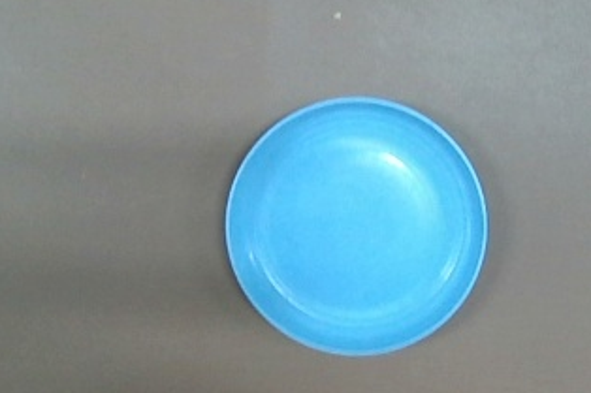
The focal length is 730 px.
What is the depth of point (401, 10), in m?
0.53
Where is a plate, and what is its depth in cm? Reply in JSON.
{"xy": [358, 224], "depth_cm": 56.2}
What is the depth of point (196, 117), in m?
0.55
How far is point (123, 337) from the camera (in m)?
0.59
